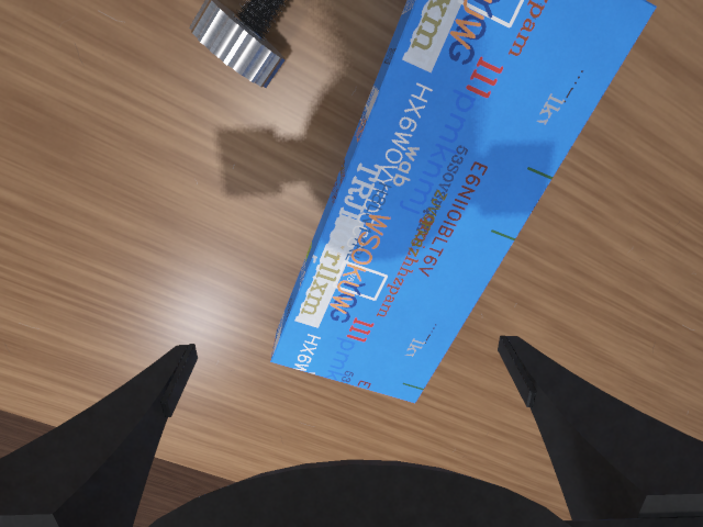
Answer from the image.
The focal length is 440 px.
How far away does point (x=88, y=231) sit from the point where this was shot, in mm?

It's 244 mm away.

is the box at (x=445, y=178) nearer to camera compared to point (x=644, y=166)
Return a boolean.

True

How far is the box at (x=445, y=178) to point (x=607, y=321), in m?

Around 0.17 m, point to point.

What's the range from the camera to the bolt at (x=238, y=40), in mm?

Looks like 172 mm.

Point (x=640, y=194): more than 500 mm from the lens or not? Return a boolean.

False

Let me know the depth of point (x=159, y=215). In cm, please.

That's 24 cm.

